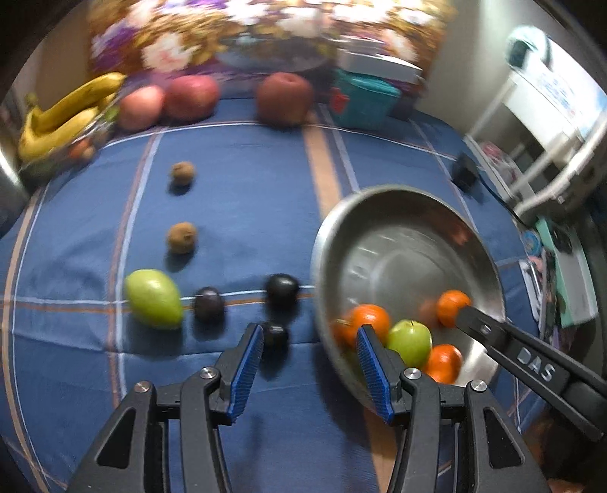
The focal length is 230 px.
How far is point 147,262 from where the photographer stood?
167 mm

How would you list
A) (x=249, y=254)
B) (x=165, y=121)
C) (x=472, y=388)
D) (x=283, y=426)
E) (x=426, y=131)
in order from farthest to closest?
(x=426, y=131)
(x=165, y=121)
(x=249, y=254)
(x=283, y=426)
(x=472, y=388)

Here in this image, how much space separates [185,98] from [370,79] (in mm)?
246

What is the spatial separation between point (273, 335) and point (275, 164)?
0.180 meters

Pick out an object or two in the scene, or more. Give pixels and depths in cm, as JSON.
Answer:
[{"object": "bowl", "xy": [398, 201], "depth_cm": 22.6}, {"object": "dark plum", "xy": [275, 336], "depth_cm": 15.3}, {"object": "green mango", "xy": [154, 298], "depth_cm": 13.1}]

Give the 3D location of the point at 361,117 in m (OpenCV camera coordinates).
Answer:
(0.079, -0.217, 0.281)

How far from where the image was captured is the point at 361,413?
0.518 feet

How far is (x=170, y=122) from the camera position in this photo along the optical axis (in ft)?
0.773

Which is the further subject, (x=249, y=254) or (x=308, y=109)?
(x=308, y=109)

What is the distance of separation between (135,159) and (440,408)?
34.0 centimetres

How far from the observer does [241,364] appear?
8.2 cm

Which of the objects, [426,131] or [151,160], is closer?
[151,160]

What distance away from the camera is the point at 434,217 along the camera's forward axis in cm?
23.8

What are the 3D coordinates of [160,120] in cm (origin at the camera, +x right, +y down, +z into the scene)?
(-21.1, -21.0, 23.5)

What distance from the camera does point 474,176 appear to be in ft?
0.925

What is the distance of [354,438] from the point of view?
0.486ft

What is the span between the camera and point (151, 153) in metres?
0.210

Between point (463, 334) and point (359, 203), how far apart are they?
0.180 metres
